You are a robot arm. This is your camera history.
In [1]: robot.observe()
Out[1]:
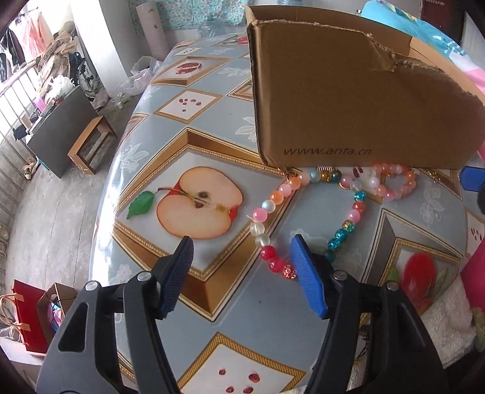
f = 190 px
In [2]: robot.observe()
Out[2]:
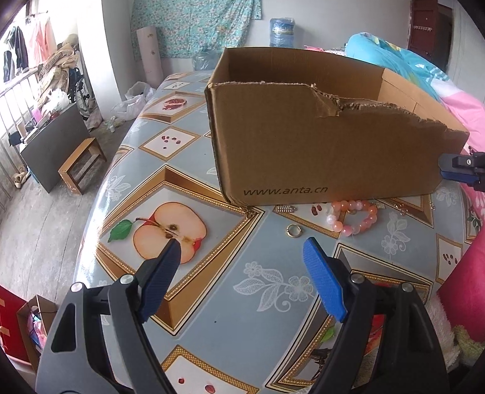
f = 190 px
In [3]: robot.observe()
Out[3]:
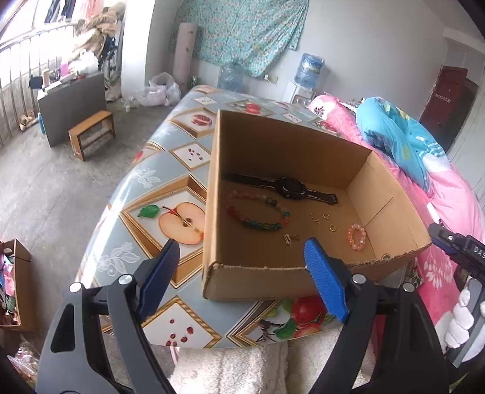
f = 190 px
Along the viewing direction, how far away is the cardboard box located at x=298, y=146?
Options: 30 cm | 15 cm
30 cm
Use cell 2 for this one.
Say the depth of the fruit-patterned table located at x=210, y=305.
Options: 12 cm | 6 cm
12 cm
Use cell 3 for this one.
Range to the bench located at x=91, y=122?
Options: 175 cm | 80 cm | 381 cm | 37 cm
80 cm
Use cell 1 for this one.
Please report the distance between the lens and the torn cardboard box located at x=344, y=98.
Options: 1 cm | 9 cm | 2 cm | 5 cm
9 cm
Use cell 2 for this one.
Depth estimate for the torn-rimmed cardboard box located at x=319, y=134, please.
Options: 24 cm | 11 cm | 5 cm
11 cm
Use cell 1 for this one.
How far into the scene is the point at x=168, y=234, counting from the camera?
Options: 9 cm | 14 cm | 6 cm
14 cm
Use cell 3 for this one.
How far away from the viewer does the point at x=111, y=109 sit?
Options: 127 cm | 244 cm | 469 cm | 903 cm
127 cm
